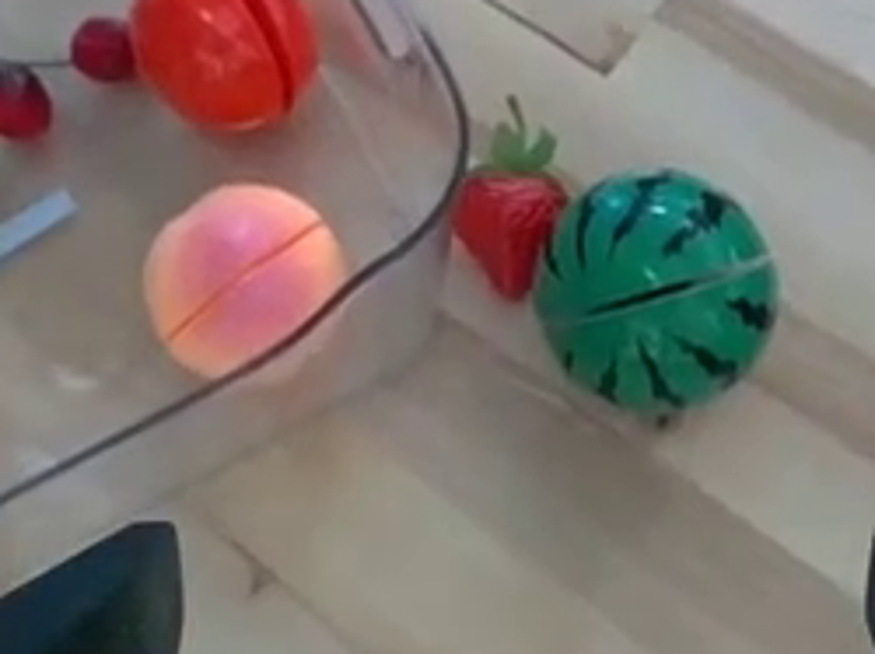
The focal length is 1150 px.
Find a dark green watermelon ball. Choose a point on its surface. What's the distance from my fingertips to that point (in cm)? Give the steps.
Where the fingertips would meet: at (561, 570), depth ≈ 10.9 cm
Dark green watermelon ball: at (652, 292), depth ≈ 27.0 cm
Ahead = object depth - fingertip depth = 27.0 - 10.9 = 16.1 cm
Right of the fingertips ≈ 3.7 cm
Down from the fingertips ≈ -3.8 cm
Distance = √(ahead² + right² + down²) = √(16.1² + 3.7² + (-3.8)²) = 17.0 cm
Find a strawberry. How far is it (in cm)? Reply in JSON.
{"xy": [512, 194], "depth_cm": 31.0}
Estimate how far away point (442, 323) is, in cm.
33.2
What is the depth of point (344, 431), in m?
0.33
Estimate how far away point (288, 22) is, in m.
0.31
